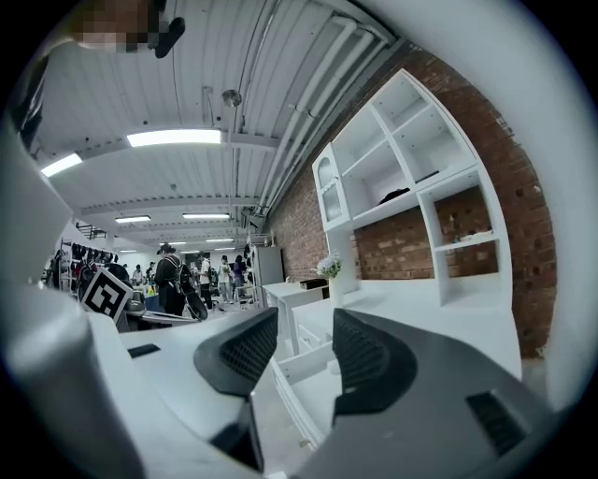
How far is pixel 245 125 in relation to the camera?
149.3cm

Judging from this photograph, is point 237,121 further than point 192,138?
Yes

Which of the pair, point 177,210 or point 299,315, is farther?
point 177,210

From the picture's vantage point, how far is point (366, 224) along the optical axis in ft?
3.257

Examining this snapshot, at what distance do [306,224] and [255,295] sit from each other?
6.661 ft

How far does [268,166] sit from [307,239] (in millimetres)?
1530

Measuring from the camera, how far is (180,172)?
1.958 metres

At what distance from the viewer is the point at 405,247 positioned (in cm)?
78.1

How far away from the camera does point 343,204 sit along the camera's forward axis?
865 millimetres

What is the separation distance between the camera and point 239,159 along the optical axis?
206.2 centimetres

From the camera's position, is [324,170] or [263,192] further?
[263,192]

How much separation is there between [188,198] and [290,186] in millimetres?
2427

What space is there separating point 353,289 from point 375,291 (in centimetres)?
21.2

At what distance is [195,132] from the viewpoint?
3.551ft

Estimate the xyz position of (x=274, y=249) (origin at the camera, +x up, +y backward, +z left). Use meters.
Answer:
(-0.207, -2.900, 0.564)

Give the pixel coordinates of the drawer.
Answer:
(313, 375)

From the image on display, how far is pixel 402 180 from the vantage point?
717 mm

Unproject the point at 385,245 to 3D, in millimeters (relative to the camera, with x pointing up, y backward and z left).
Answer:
(-44, -919, -598)
